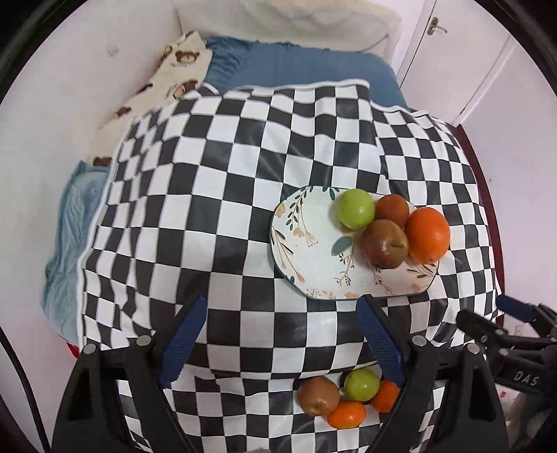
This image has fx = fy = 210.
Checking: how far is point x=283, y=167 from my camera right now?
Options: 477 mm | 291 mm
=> 291 mm
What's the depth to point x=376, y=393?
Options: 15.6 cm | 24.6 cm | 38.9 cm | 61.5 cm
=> 24.6 cm
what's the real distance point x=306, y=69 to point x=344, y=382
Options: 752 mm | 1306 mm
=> 1306 mm
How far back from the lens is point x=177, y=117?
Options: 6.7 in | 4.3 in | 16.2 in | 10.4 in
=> 10.4 in
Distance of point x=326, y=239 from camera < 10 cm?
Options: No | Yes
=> No
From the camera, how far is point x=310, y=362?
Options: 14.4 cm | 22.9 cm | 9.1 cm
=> 22.9 cm
